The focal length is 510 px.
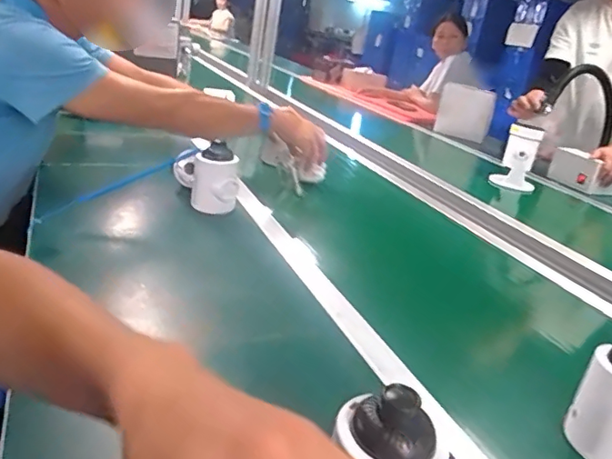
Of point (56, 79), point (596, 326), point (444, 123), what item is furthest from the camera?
point (444, 123)

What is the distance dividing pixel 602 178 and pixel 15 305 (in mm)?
1505

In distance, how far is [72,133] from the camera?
1345 millimetres

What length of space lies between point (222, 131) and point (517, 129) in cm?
85.5

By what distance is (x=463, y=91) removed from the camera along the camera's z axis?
214.2 centimetres

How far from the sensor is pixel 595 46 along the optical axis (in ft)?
4.954

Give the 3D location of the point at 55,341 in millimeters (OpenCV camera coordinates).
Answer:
(-131, 58, 275)

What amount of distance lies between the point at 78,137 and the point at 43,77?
0.566 meters

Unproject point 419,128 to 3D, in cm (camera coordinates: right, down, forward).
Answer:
(50.5, -45.3, 225.1)

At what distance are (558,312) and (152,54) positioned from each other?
1.352 meters

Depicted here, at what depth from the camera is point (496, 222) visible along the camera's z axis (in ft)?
3.830

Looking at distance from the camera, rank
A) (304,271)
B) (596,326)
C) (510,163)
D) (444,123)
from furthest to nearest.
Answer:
(444,123), (510,163), (596,326), (304,271)

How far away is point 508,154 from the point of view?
1.464m

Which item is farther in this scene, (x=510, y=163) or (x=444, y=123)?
(x=444, y=123)

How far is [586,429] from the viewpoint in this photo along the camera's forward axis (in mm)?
490

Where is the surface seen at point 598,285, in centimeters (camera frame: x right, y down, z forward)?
(52.5, 9.8, 93.1)

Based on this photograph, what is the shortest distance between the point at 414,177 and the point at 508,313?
0.444 m

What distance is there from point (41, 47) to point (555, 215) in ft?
4.714

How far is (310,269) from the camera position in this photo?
0.754 meters

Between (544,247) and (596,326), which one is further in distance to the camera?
(596,326)

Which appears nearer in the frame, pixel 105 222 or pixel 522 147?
pixel 105 222

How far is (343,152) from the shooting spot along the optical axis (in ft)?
5.114

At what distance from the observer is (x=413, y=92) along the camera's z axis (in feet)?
8.902
